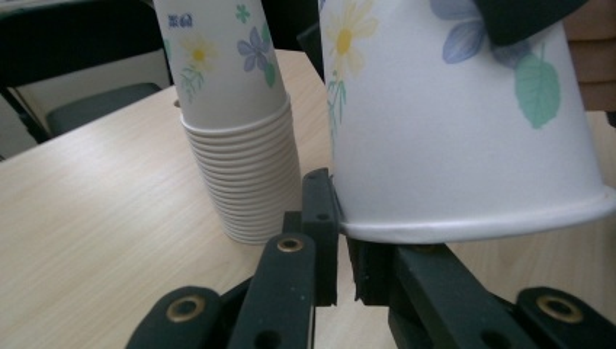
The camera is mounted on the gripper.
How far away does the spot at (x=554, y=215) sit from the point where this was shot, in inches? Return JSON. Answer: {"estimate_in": 2.5}
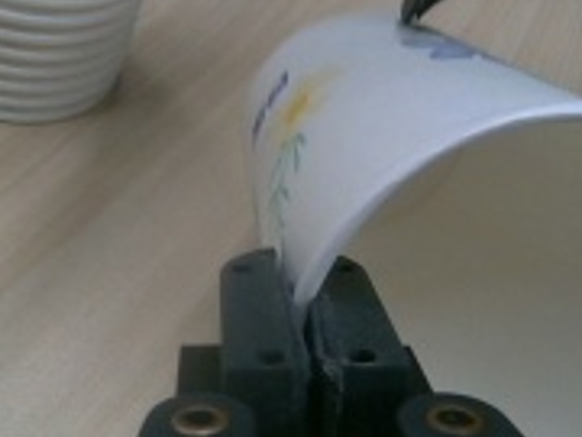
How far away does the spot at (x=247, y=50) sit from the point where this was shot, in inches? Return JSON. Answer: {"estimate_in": 10.3}
